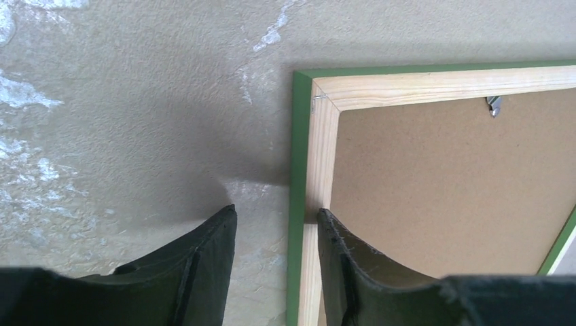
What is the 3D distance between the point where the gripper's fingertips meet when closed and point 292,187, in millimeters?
17

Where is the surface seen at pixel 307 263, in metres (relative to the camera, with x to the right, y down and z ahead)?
(0.008, 0.055, 0.164)

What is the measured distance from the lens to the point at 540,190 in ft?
0.829

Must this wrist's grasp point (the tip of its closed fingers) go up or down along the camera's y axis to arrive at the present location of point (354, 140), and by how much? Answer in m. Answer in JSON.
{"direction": "up", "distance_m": 0.038}

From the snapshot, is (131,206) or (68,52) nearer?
(68,52)

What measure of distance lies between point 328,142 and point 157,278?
9.0 cm

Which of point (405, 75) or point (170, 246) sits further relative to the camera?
point (405, 75)

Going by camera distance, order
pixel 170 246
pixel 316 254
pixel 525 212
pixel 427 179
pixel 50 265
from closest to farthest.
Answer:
pixel 170 246
pixel 50 265
pixel 316 254
pixel 427 179
pixel 525 212

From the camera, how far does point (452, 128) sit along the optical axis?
0.177 m

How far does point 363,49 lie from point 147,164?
113 millimetres

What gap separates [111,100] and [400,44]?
5.31 inches

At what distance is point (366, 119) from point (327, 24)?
0.050m

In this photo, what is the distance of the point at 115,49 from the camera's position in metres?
0.103

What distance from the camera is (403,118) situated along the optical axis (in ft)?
0.524

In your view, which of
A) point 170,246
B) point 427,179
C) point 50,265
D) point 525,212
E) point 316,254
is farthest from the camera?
point 525,212

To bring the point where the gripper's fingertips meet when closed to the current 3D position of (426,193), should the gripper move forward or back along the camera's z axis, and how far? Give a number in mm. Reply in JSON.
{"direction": "forward", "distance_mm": 46}

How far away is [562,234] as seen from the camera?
12.26 inches

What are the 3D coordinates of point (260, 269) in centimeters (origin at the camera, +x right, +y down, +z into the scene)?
(-2.0, 6.3, 17.7)

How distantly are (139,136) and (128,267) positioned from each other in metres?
0.062

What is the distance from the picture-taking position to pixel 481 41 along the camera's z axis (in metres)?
0.169

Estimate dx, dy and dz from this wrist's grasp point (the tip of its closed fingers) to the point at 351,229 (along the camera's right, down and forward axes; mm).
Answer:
(44, 16, 33)

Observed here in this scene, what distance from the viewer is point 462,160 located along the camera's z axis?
0.636ft

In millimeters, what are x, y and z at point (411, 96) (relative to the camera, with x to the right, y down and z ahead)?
(57, -33, 140)

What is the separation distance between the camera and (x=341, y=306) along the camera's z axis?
3.20 inches

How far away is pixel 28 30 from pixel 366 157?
0.486 feet

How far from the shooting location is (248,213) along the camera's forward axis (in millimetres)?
156

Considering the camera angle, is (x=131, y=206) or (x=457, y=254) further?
(x=457, y=254)
